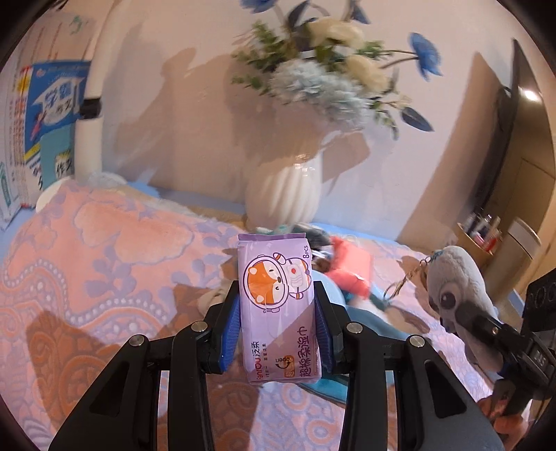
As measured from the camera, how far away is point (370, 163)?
0.335 metres

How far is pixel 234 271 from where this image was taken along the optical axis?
0.205m

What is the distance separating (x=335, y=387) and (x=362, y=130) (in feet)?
1.143

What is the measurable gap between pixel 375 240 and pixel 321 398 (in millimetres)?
337

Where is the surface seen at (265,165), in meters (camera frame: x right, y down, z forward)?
(-0.011, -0.076, 0.238)

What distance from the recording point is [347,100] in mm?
163

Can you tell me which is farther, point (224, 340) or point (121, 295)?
point (121, 295)

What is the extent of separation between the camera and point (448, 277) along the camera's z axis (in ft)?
0.409

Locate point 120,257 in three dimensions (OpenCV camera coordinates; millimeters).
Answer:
(-143, 25, 158)

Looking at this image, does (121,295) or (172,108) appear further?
(172,108)

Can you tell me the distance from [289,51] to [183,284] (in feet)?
0.894

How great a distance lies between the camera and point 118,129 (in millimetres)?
250

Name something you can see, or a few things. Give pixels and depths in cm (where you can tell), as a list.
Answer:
- orange patterned cloth (104,250): 15.3 cm
- white lamp stem (92,115)
- blue cloth (365,319)
- pink pouch (351,267): 16.6 cm

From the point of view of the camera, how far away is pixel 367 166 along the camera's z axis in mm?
338

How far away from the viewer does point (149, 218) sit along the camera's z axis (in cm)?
21.3

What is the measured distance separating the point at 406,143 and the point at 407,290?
0.260 meters

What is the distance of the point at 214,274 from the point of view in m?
0.193

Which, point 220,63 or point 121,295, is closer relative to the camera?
point 121,295
